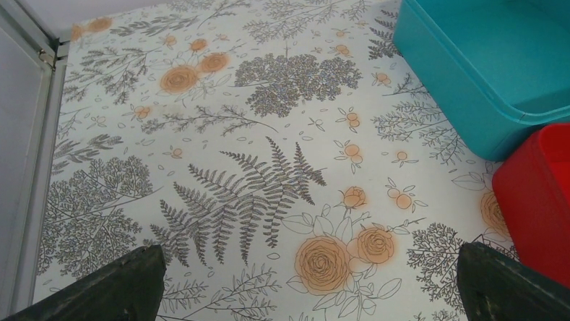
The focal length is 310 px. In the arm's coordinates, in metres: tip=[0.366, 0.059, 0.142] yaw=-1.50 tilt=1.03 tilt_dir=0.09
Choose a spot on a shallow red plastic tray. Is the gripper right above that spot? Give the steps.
Shallow red plastic tray: at (551, 177)
Spot straight below the gripper: (317, 314)
Error right in the picture ≈ 0.145 m
Error up in the picture ≈ 0.067 m
Picture right, in the arm's axes = (cos(yaw), sin(yaw)) = (cos(-1.50), sin(-1.50)) = (0.071, -0.997)
Picture up, in the arm's axes = (-sin(yaw), cos(yaw)) = (0.997, 0.071)
Move = error right × picture right + error up × picture up = 0.145 × (0.071, -0.997) + 0.067 × (0.997, 0.071) = (0.077, -0.140) m
Target = tip + move = (0.366, 0.059) + (0.077, -0.140) = (0.443, -0.081) m
Length of the move = √(0.077² + (-0.140)²) = 0.160 m
Lined up (within 0.02 m)? 0.160 ≥ 0.02, so no
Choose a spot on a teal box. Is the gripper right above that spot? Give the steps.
Teal box: at (501, 37)
Spot straight below the gripper: (317, 314)
Error right in the picture ≈ 0.206 m
Error up in the picture ≈ 0.267 m
Picture right, in the arm's axes = (cos(yaw), sin(yaw)) = (cos(-1.50), sin(-1.50)) = (0.071, -0.997)
Picture up, in the arm's axes = (-sin(yaw), cos(yaw)) = (0.997, 0.071)
Move = error right × picture right + error up × picture up = 0.206 × (0.071, -0.997) + 0.267 × (0.997, 0.071) = (0.281, -0.186) m
Target = tip + move = (0.366, 0.059) + (0.281, -0.186) = (0.647, -0.127) m
Length of the move = √(0.281² + (-0.186)²) = 0.337 m
Lined up (within 0.02 m)? 0.337 ≥ 0.02, so no
